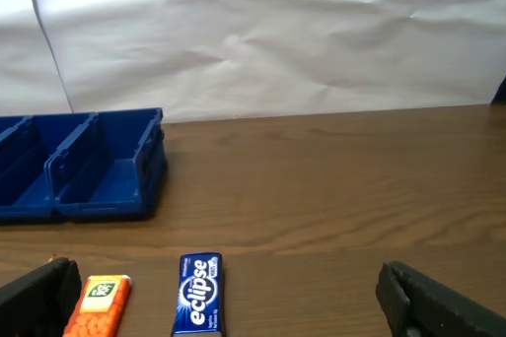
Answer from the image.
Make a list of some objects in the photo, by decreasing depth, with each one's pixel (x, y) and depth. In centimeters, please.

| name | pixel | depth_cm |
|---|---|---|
| blue plastic bin | [114, 163] | 49.4 |
| orange tic tac box | [99, 310] | 25.8 |
| blue eclipse mint tin | [200, 301] | 25.3 |

